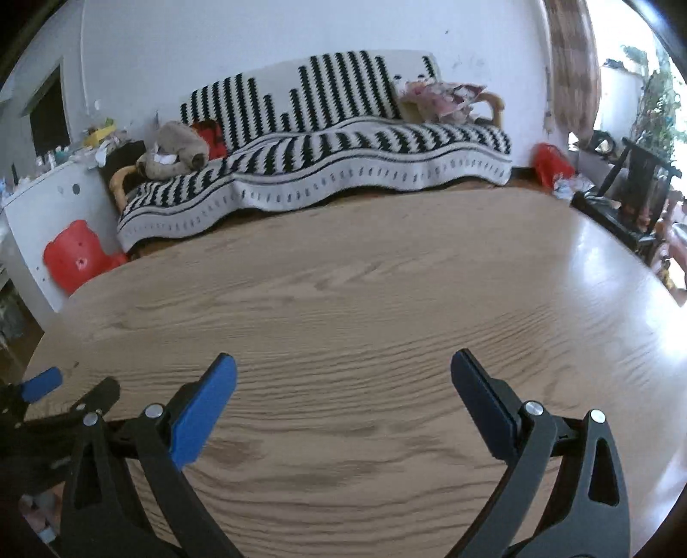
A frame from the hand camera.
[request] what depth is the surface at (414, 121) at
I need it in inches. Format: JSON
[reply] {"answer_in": 42.5}
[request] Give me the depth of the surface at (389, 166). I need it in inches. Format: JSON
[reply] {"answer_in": 31.6}
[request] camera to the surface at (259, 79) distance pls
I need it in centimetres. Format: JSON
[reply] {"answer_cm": 102.1}
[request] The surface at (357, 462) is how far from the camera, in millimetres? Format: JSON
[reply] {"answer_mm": 144}
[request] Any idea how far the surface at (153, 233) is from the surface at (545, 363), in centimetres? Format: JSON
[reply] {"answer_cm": 114.7}
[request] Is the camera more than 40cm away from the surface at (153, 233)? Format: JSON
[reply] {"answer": true}
